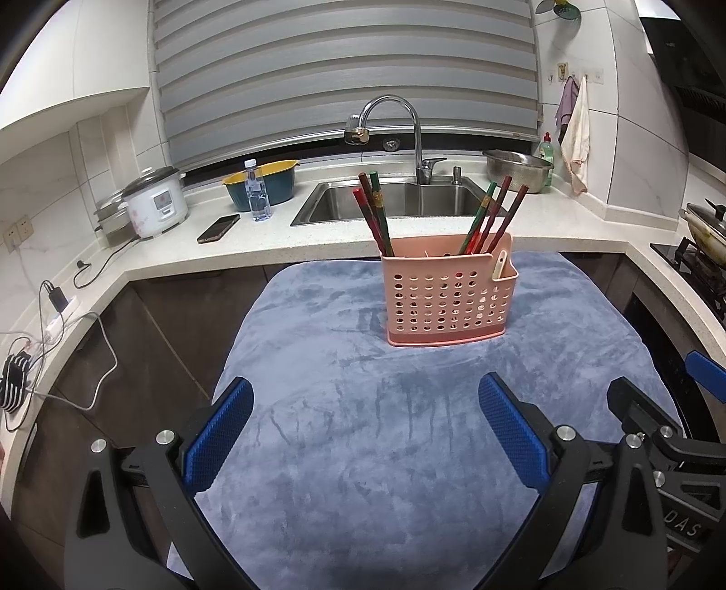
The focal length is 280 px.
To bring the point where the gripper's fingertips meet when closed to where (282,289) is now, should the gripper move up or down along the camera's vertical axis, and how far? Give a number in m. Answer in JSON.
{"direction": "up", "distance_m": 0.045}

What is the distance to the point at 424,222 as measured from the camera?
62.7cm

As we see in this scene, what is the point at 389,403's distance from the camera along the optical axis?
32.4 cm

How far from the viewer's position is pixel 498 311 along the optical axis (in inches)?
14.36

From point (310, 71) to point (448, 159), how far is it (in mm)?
655

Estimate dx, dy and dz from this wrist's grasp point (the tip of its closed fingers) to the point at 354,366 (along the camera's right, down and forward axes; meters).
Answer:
(-0.012, 0.064, 0.248)

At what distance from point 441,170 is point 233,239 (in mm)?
790

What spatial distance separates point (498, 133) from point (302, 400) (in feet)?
3.864

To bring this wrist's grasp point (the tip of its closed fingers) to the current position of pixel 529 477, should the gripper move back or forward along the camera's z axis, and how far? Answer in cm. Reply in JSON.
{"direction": "back", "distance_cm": 6.9}

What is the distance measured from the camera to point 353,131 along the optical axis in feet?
2.370

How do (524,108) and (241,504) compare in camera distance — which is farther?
(524,108)

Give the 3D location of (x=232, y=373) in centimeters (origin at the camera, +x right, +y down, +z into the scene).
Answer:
(-20.4, 12.2, 38.6)

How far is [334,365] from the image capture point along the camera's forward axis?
1.254ft

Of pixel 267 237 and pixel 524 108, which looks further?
pixel 524 108

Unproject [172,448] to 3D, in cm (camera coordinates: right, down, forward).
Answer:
(-5.8, 4.7, 6.1)

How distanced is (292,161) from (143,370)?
0.897 m

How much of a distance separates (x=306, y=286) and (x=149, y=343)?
0.670 m

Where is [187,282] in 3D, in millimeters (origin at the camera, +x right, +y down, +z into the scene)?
(-489, -33, 665)

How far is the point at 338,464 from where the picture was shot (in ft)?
0.864

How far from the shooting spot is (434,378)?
34.5 centimetres

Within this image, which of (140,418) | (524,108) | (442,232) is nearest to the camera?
(442,232)

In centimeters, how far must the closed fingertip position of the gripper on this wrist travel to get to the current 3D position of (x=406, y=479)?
19.8

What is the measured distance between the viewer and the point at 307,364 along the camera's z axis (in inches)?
15.32

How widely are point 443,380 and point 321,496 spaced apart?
207 millimetres

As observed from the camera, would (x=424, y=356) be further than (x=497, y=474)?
Yes

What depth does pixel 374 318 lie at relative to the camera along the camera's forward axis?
0.456 m

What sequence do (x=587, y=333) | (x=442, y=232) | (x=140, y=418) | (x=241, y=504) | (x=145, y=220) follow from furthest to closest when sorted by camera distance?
(x=145, y=220)
(x=140, y=418)
(x=442, y=232)
(x=587, y=333)
(x=241, y=504)
